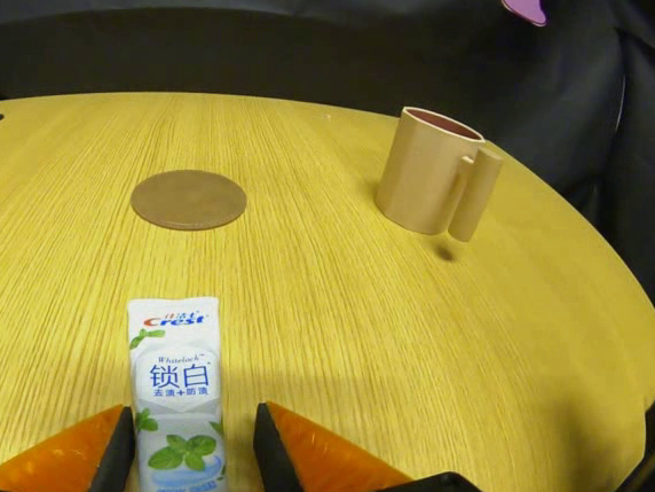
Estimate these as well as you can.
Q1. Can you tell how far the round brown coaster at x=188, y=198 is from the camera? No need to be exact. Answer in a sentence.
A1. The depth is 28 cm.

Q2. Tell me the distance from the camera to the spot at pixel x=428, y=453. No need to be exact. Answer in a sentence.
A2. The camera is 16 cm from the spot at pixel x=428, y=453.

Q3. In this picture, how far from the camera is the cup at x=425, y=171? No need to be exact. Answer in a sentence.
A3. It's 30 cm away.

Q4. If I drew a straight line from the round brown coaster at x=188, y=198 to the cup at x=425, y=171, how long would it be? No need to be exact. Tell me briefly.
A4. Close to 20 cm.

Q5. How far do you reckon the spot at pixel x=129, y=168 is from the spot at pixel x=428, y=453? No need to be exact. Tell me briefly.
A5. Looks like 35 cm.

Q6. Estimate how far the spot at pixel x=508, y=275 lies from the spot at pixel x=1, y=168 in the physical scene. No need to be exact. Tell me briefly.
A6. About 52 cm.

